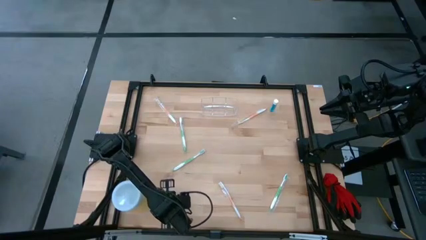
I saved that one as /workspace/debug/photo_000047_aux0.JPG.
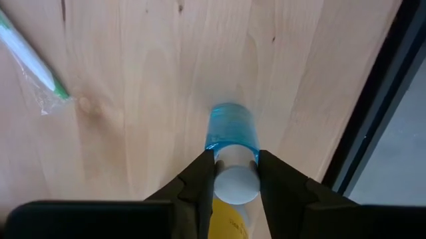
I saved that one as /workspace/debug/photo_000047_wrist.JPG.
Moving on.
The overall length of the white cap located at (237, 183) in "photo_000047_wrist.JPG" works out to 28 millimeters.
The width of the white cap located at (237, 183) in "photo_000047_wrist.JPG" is 17 millimeters.
